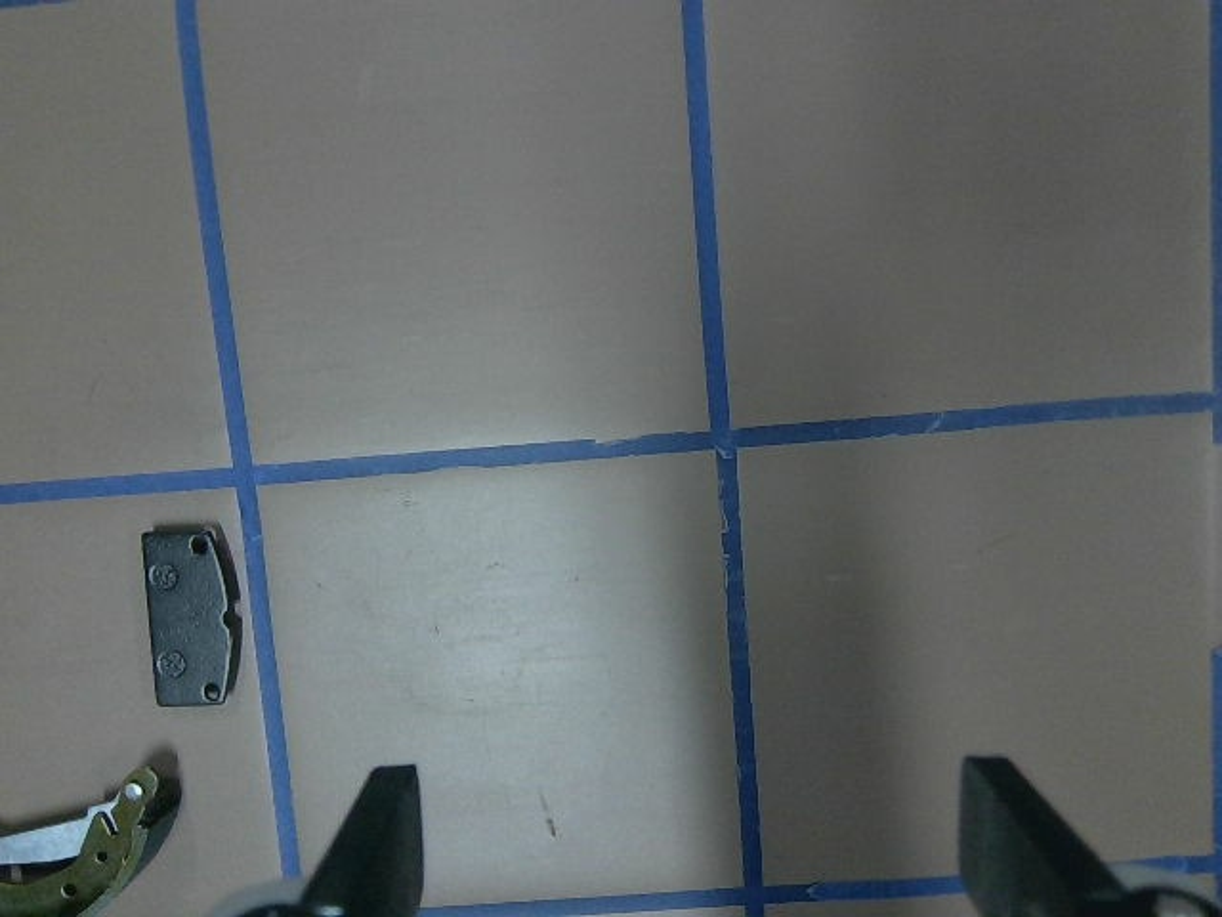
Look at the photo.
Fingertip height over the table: 284 millimeters
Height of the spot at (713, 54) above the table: 0 millimeters
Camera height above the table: 438 millimeters
